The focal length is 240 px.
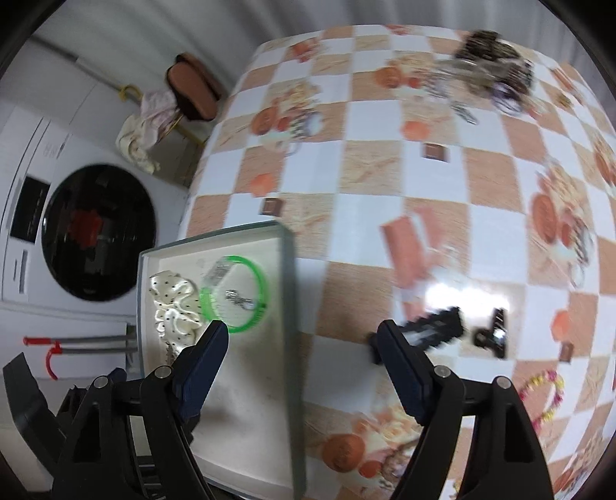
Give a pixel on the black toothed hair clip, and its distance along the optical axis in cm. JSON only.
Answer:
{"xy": [435, 327], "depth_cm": 16.1}

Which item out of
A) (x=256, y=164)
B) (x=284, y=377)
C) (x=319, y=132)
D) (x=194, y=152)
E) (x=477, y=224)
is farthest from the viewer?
(x=194, y=152)

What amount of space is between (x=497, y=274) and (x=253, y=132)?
1.030 ft

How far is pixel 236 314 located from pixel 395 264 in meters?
0.155

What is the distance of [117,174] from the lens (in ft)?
2.018

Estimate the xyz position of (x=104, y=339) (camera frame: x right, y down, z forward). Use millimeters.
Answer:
(-576, 225, 487)

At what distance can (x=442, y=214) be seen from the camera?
0.176 m

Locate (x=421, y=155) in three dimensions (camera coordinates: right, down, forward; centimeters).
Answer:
(11.6, -10.4, 19.1)

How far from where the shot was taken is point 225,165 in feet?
0.909

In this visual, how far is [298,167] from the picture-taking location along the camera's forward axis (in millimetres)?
237

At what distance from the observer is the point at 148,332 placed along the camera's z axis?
25.4 centimetres

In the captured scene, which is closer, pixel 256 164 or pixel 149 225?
pixel 256 164

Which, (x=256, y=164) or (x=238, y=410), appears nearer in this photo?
(x=238, y=410)

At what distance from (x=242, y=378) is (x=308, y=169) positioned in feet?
0.732

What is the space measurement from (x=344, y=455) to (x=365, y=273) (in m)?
0.176

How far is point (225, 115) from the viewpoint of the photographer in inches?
11.95

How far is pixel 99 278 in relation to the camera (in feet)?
1.974

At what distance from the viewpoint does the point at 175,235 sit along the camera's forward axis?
935 millimetres
